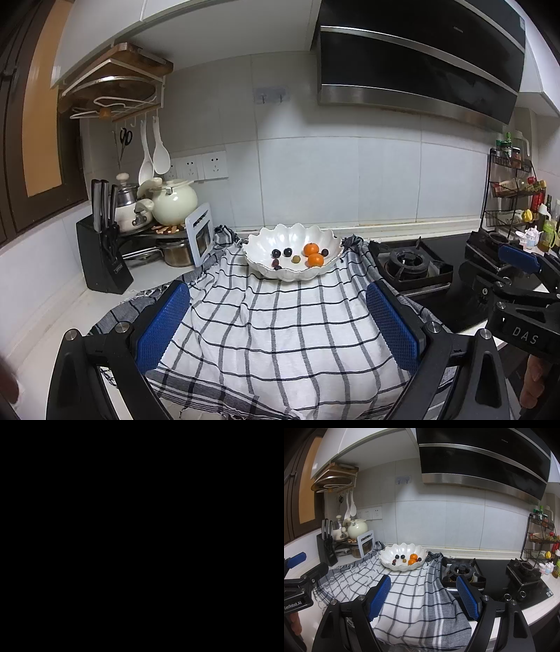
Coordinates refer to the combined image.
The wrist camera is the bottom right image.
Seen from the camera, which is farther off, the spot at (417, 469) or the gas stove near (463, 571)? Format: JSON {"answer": "spot at (417, 469)"}
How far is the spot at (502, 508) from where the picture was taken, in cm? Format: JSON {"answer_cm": 54.6}
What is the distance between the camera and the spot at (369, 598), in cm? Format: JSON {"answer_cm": 7.4}
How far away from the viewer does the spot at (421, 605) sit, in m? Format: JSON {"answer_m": 0.343}
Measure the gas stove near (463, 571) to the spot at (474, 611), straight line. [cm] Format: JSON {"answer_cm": 42.6}
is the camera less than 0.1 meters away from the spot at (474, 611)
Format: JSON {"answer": true}
